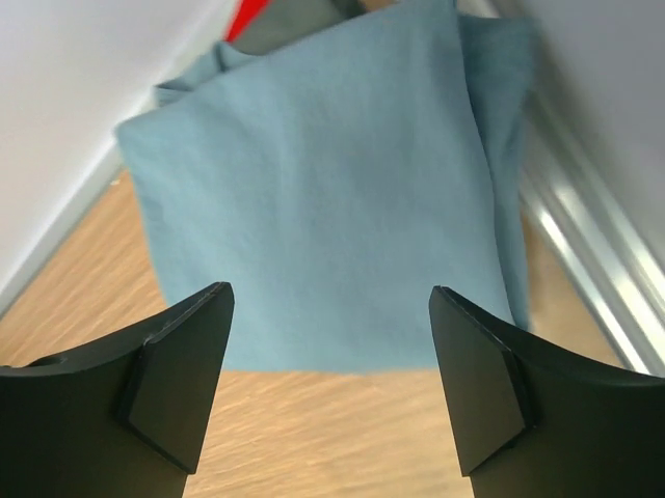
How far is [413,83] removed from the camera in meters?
0.232

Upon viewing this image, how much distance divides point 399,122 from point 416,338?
143 millimetres

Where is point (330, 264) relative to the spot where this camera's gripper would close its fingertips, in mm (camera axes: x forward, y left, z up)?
(138, -1, 7)

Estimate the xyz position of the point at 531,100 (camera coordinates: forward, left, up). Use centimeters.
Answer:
(25.7, -12.6, 9.5)

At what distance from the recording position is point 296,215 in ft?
0.927

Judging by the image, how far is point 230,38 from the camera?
29.0 cm

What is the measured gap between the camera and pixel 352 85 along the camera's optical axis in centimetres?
24.2

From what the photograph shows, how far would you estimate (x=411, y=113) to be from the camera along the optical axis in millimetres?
239

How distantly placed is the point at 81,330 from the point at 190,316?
1.753 ft

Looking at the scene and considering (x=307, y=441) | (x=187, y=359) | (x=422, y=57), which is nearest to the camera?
(x=187, y=359)

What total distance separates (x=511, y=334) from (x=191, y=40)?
37.0 centimetres

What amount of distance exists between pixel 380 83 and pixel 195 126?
13.5cm

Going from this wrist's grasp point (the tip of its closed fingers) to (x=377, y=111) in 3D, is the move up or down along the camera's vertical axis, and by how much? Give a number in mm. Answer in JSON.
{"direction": "up", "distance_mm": 100}

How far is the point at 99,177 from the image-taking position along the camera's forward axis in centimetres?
45.6

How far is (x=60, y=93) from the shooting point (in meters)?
0.331

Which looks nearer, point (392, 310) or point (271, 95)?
point (271, 95)

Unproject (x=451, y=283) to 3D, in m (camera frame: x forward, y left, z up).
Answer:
(0.262, -0.076, -0.023)

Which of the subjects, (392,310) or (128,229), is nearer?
(392,310)

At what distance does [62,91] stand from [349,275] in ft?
0.922

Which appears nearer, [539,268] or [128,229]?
[539,268]

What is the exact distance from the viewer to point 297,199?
27.8cm

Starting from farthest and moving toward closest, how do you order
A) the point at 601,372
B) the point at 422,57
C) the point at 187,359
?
the point at 422,57, the point at 187,359, the point at 601,372

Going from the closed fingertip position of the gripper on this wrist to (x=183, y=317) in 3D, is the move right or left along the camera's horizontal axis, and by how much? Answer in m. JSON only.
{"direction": "left", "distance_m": 0.038}

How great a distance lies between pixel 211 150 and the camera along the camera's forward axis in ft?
0.951

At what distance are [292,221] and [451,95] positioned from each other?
0.426 ft

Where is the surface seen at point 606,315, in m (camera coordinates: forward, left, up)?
(0.268, -0.181, -0.045)

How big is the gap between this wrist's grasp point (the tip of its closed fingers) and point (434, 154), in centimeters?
13.6
